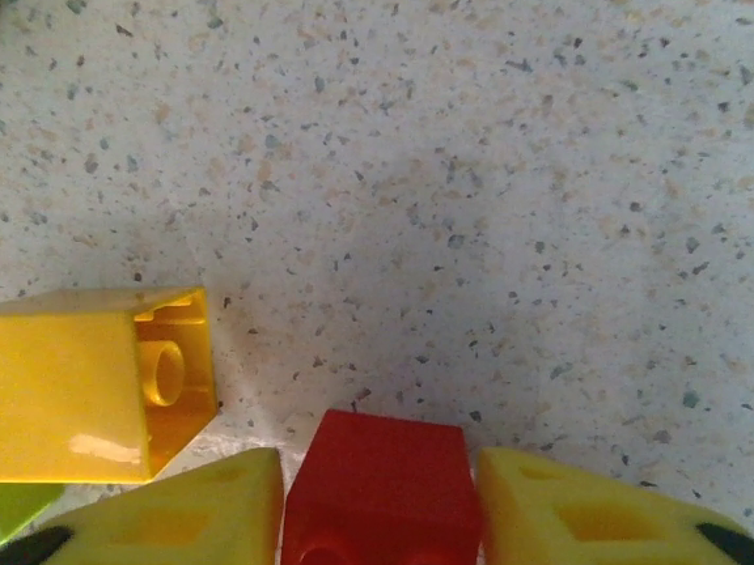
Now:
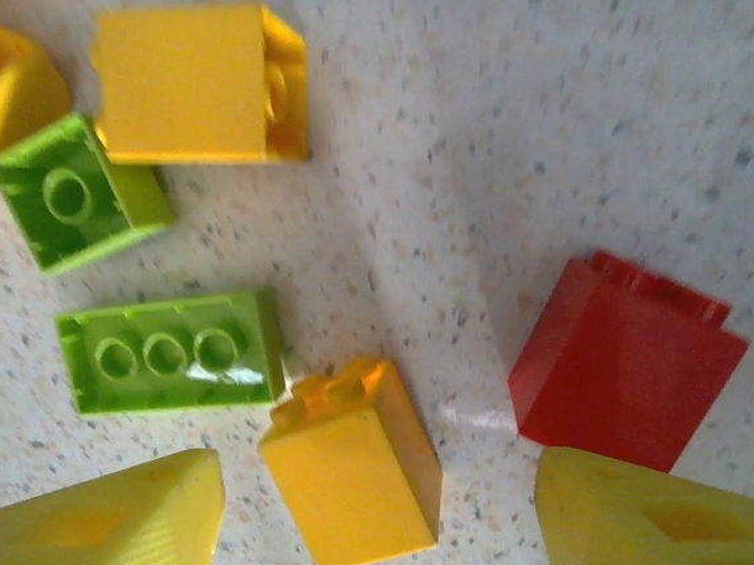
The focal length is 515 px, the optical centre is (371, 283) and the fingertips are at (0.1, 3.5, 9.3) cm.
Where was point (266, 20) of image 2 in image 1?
[140, 316]
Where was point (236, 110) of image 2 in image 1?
[105, 418]
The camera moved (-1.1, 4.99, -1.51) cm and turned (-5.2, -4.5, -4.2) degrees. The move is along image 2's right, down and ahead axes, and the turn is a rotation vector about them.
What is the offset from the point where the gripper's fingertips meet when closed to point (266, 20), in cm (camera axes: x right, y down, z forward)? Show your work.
In image 1: (140, 316)
Lens distortion: small
Corrected for the turn = (140, 316) rotated by (5.2, 4.5, 4.2) degrees = (187, 254)
Parallax in y = 254 - 20 = 234 px
Pixels from centre = 254 - 283 = -29 px
Depth = (focal length · move down - pixels from centre · move ahead) / parallax = (515 · 4.99 - (-29) · (-1.51)) / 234 = (2569.85 - 43.79) / 234 = 2526.06 / 234 = 10.8 cm
Right of the camera = (x - centre x) · depth / focal length = (266 - 371) · 10.8 / 515 = -2.2 cm
Down from the camera = (y - centre y) · depth / focal length = (20 - 283) · 10.8 / 515 = -5.5 cm
Offset = (right, down, depth) - fingertips = (-2.2, -5.5, 10.8) - (0.1, 3.5, 9.3) = (-2.3, -9.0, 1.5) cm
Is that point where the fingertips would close? no
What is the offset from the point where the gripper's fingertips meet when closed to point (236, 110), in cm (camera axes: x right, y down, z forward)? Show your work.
In image 1: (105, 418)
Lens distortion: small
Corrected for the turn = (105, 418) rotated by (5.2, 4.5, 4.2) degrees = (151, 348)
Parallax in y = 348 - 110 = 238 px
Pixels from centre = 348 - 283 = 65 px
Depth = (focal length · move down - pixels from centre · move ahead) / parallax = (515 · 4.99 - 65 · (-1.51)) / 238 = (2569.85 - (-98.15)) / 238 = 2668 / 238 = 11.2 cm
Right of the camera = (x - centre x) · depth / focal length = (236 - 371) · 11.2 / 515 = -2.9 cm
Down from the camera = (y - centre y) · depth / focal length = (110 - 283) · 11.2 / 515 = -3.8 cm
Offset = (right, down, depth) - fingertips = (-2.9, -3.8, 11.2) - (0.1, 3.5, 9.3) = (-3.0, -7.3, 1.9) cm
Is that point where the fingertips would close? no
